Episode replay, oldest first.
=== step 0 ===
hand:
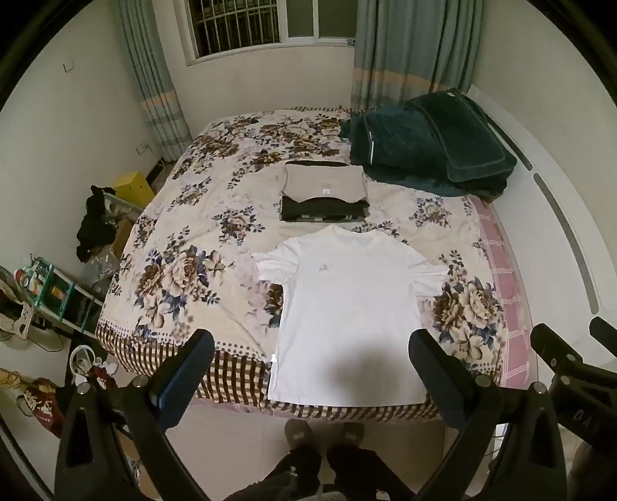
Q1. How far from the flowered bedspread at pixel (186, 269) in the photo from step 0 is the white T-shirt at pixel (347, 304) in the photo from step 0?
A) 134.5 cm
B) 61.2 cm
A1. B) 61.2 cm

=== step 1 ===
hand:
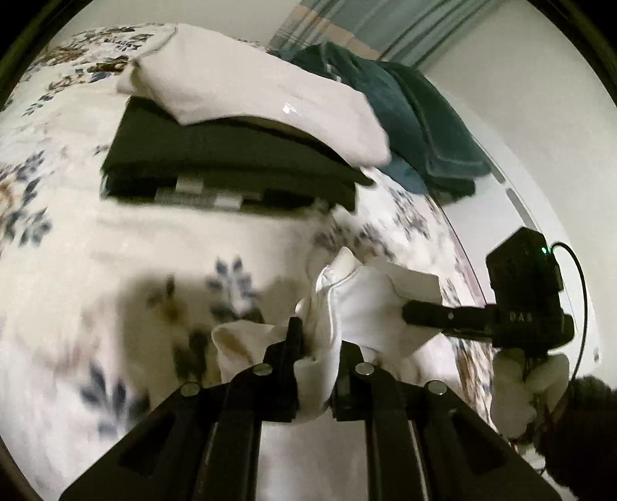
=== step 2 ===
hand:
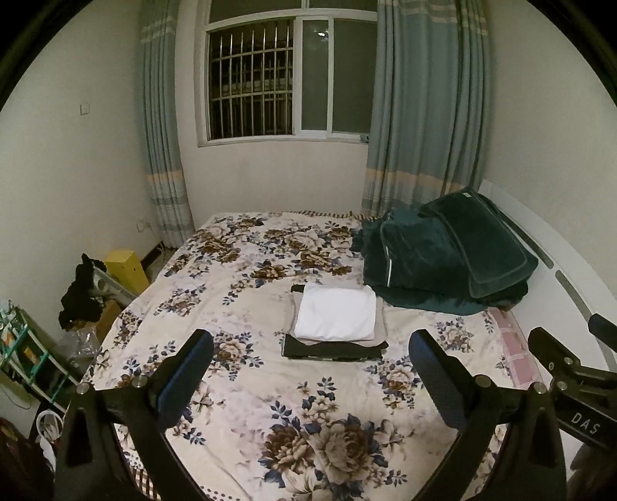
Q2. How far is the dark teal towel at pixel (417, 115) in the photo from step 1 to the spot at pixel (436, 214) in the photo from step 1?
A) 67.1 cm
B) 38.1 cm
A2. B) 38.1 cm

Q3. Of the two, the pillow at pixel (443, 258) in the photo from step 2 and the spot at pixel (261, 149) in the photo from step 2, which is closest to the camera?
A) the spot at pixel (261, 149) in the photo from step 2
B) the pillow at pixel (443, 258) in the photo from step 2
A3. B) the pillow at pixel (443, 258) in the photo from step 2

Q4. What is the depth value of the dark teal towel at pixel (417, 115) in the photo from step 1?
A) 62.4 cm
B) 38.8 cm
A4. A) 62.4 cm

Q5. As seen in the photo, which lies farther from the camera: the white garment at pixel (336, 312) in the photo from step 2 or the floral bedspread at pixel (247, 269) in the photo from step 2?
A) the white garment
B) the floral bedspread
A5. B) the floral bedspread

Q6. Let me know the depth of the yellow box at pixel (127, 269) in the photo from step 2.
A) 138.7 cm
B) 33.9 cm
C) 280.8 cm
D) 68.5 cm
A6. A) 138.7 cm

